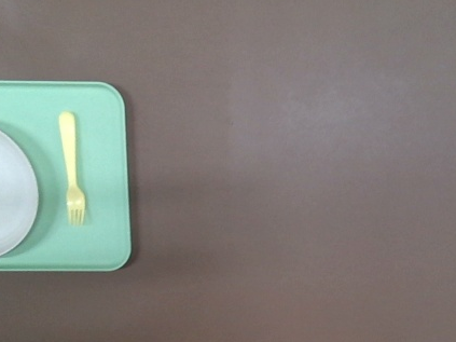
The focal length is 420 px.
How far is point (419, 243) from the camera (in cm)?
63.1
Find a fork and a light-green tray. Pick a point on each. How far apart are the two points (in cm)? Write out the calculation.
Fork: at (68, 123), depth ≈ 57.4 cm
Light-green tray: at (25, 109), depth ≈ 57.1 cm
Gap across the image ≈ 6.2 cm
Depth gap = 57.4 - 57.1 = 0.3 cm
Straight-line distance = √(gap across the image² + depth gap²) = √(6.2² + 0.3²) = 6.2 cm
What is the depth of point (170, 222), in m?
0.611
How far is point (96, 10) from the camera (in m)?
0.555
